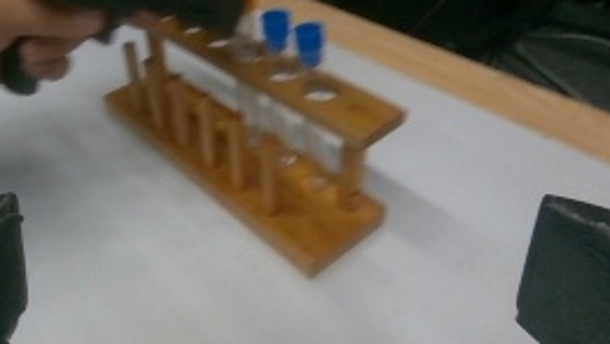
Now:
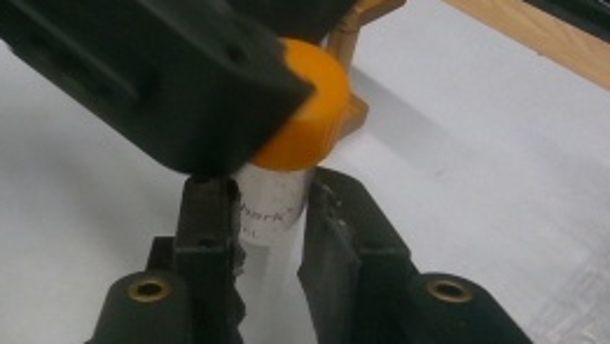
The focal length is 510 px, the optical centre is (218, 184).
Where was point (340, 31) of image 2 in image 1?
[350, 151]
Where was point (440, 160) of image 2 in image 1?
[458, 251]
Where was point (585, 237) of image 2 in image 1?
hidden
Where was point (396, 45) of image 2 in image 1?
[407, 142]
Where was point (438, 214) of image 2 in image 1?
[461, 304]
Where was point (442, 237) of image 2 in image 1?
[467, 327]
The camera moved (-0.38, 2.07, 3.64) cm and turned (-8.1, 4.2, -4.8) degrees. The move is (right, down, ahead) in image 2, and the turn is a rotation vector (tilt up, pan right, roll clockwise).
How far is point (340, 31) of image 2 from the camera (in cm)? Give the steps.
In image 1: (350, 151)
Lens distortion: small
With the camera's turn undone = (350, 151) rotated by (8.1, -4.2, 4.8) degrees = (318, 88)
Parallax in y = 88 - 31 = 57 px
Pixels from centre = 88 - 184 = -96 px
Depth = (focal length * move down - pixels from centre * move ahead) / parallax = (510 * 2.07 - (-96) * 3.64) / 57 = (1055.7 - (-349.44)) / 57 = 1405.14 / 57 = 24.7 cm
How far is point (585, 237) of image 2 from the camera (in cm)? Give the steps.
In image 1: hidden, so can't triangulate
Depth by eye: about 25.1 cm
